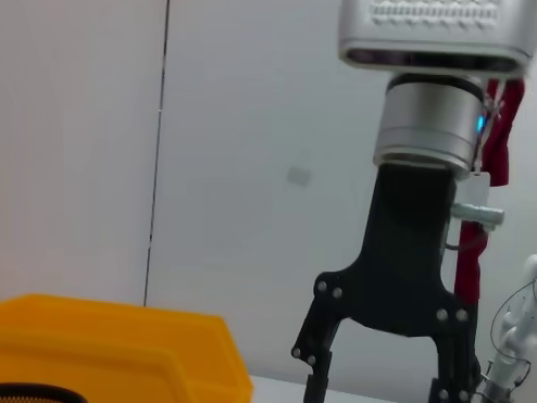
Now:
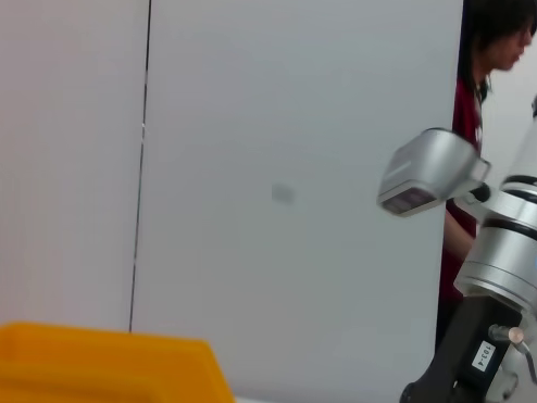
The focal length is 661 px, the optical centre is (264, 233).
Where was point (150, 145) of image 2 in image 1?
[167, 121]
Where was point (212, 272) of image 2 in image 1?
[227, 249]
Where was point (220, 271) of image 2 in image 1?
[234, 248]
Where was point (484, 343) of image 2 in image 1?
moved
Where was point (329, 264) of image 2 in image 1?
[345, 244]
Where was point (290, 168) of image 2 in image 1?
[307, 147]
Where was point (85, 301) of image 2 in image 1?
[100, 275]
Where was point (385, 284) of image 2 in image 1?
hidden
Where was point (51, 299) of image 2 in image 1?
[67, 272]
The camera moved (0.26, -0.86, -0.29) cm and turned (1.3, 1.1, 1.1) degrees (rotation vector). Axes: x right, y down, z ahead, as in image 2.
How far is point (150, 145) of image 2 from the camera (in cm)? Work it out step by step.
In image 1: (167, 121)
Lens distortion: small
With the camera's turn undone = (167, 121) rotated by (-1.3, -1.1, -1.1) degrees = (152, 138)
Parallax in y = 138 − 145 = -7 px, too small to triangulate
Depth ≈ 87.9 cm
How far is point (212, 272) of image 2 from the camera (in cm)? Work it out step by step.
In image 1: (227, 249)
Lens distortion: small
With the camera's turn undone = (227, 249) rotated by (-1.3, -1.1, -1.1) degrees = (215, 265)
Parallax in y = 265 − 272 = -7 px, too small to triangulate
Depth ≈ 86.5 cm
